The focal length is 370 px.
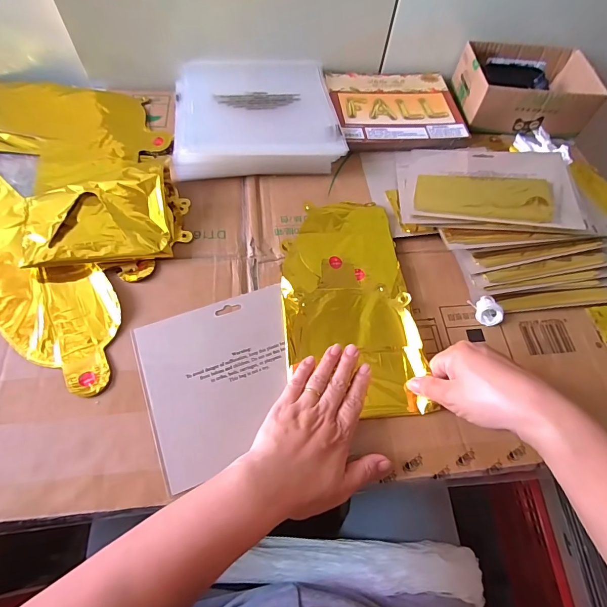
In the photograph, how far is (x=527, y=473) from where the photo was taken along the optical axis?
35.3cm

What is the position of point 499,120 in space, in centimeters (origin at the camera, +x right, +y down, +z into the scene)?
(30.1, -28.1, 57.3)

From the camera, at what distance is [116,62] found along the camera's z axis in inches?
23.37

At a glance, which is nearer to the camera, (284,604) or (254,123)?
(284,604)

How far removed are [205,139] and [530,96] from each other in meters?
0.468

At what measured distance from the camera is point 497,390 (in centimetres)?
29.5

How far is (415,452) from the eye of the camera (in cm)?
35.4

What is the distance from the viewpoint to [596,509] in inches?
10.49

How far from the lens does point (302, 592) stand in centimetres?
39.3

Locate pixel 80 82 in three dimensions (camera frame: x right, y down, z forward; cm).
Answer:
(-37.9, -37.5, 63.4)

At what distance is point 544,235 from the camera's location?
17.51 inches

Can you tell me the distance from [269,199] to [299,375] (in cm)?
24.9

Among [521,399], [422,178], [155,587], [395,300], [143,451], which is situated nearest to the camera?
[155,587]

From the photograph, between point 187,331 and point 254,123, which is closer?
point 187,331

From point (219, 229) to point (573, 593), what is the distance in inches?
27.54

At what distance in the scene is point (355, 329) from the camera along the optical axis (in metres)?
0.407

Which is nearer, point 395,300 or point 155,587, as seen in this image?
point 155,587

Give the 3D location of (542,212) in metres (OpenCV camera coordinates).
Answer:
(0.269, -0.102, 0.421)

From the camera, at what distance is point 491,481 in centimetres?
35.1

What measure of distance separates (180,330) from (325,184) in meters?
0.278

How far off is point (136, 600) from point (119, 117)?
590mm

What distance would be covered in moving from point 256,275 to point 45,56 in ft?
1.852

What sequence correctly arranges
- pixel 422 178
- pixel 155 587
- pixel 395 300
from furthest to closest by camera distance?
1. pixel 422 178
2. pixel 395 300
3. pixel 155 587
